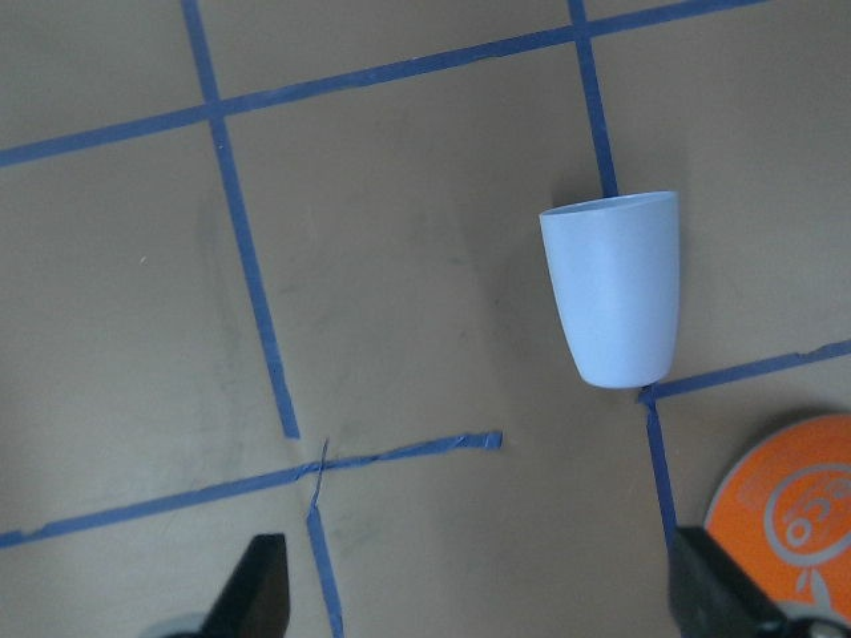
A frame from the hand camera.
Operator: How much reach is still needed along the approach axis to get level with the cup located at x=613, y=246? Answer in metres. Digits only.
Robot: 0.182
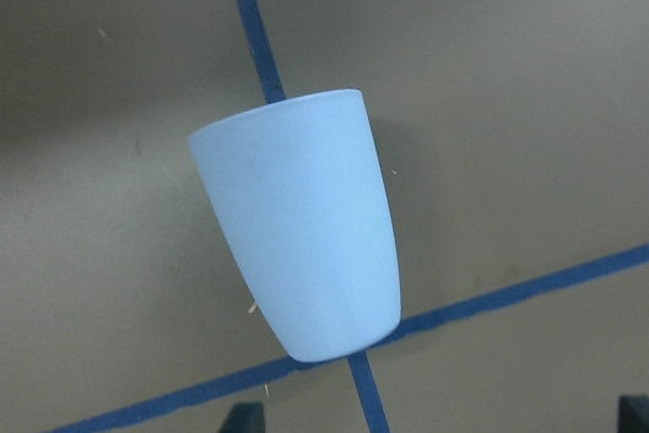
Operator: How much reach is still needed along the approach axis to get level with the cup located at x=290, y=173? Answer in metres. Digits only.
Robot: 0.067
